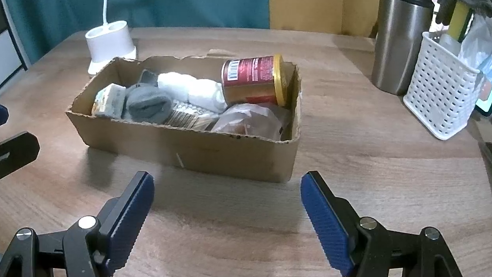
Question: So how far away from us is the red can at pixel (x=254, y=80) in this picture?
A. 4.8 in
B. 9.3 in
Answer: B

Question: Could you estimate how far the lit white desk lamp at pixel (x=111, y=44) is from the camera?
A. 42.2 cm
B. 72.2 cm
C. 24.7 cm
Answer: A

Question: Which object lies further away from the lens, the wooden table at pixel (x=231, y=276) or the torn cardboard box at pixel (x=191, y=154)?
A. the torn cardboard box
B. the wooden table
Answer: A

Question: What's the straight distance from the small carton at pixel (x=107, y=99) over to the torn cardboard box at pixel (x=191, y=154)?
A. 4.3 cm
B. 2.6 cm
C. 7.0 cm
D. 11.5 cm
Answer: D

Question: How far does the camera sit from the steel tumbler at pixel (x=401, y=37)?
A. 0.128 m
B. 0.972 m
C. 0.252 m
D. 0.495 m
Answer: C

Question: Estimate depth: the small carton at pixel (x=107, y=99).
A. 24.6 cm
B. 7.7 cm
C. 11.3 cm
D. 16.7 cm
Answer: A

